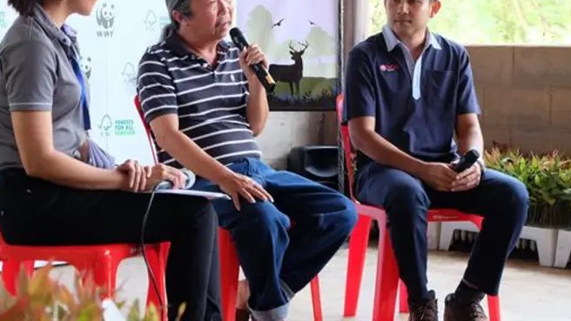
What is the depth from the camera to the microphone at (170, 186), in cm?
375.0
